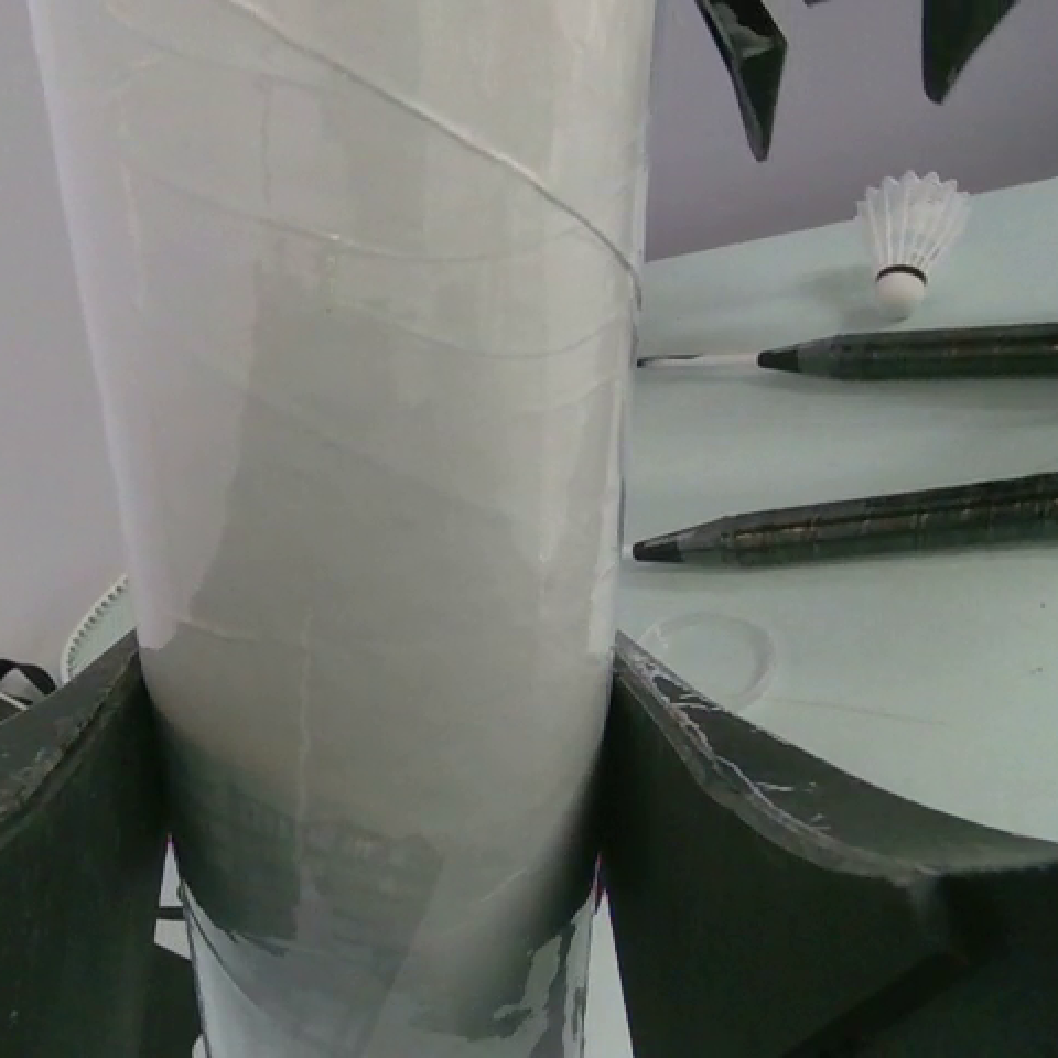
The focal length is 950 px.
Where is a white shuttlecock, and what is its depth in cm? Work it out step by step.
Pixel: (913, 210)
Endpoints: (875, 276), (935, 175)
Size in pixels = √((935 - 875)² + (276 - 175)²) = 117 px
Real size ≈ 6.7 cm
Depth = focal length · real size / size in pixels = 950 · 6.7 / 117 = 54.4 cm
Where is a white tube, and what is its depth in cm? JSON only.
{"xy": [353, 164], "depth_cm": 7.6}
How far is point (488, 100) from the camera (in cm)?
7.6
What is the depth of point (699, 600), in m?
0.447
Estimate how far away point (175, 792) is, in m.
0.115
